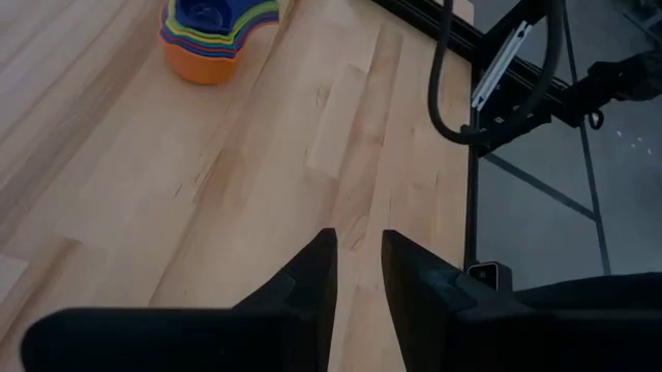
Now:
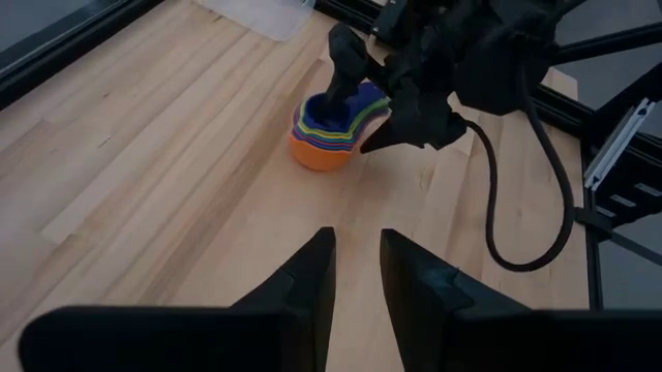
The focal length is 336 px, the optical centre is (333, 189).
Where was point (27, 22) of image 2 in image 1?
out of view
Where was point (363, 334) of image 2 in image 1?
[255, 251]
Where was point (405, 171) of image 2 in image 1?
[301, 87]
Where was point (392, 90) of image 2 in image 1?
out of view
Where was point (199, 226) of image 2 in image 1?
[47, 148]
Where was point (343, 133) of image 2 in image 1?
[223, 37]
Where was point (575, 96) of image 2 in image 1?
[471, 20]
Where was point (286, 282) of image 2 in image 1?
on the gripper
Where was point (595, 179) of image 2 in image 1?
[480, 99]
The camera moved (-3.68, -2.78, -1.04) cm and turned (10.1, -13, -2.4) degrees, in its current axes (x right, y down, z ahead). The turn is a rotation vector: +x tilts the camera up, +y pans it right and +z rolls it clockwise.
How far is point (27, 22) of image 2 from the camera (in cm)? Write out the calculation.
Same point in image 1: out of view, so can't triangulate
Depth ~ 40.5 cm
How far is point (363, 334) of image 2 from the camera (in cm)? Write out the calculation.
Same point in image 1: (255, 251)
Lens distortion: small
With the camera's turn undone = (255, 251) rotated by (-10.1, 13, 2.4) degrees = (327, 311)
Disparity in x = 327 - 363 = -36 px
Pixels from centre = 327 - 333 = -6 px
Depth = (focal length * move right - pixels from centre * move ahead) / disparity = (336 * (-3.68) - (-6) * (-1.04)) / (-36) = (-1236.48 - 6.24) / (-36) = -1242.72 / (-36) = 34.5 cm
